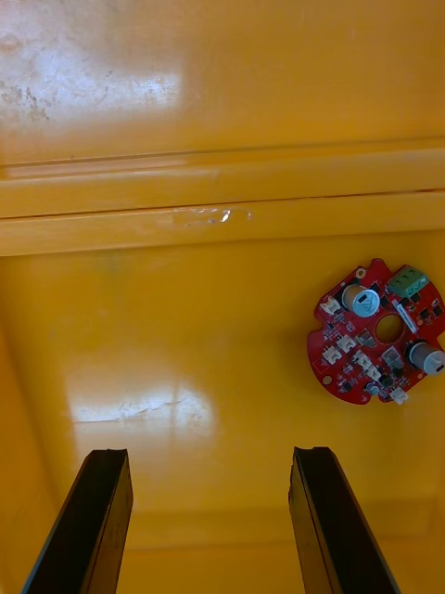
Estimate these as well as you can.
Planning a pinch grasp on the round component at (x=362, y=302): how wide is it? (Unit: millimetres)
20 mm.

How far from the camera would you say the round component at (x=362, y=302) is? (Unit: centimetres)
20.2 cm.

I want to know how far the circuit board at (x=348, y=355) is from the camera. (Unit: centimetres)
22.3 cm.

